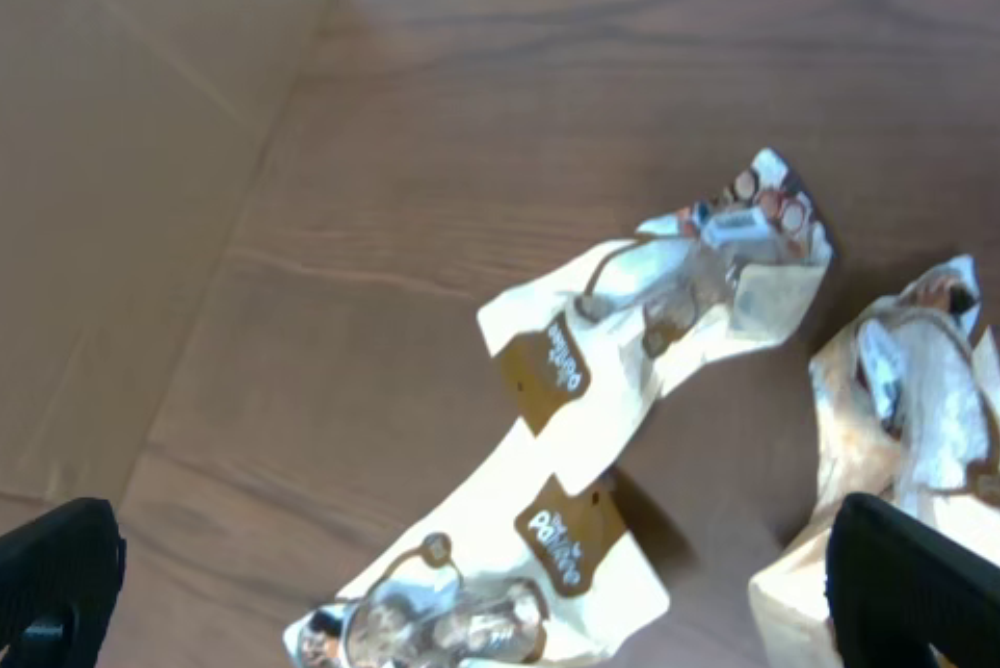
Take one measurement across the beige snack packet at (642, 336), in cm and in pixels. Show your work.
True size ≈ 20.6 cm
Edge pixels: (518, 404), (825, 237)
Size in the image = √((825 - 518)² + (404 - 237)²) = 349 px
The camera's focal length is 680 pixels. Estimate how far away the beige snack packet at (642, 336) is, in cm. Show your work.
Distance from the camera = focal length · true size / size in the image = 680 · 20.6 / 349 = 40.1 cm
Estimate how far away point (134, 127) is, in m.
0.583
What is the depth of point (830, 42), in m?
0.465
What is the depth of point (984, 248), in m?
0.374
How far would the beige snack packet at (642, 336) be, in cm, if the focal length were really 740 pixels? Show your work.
Distance from the camera = focal length · true size / size in the image = 740 · 20.6 / 349 = 43.7 cm
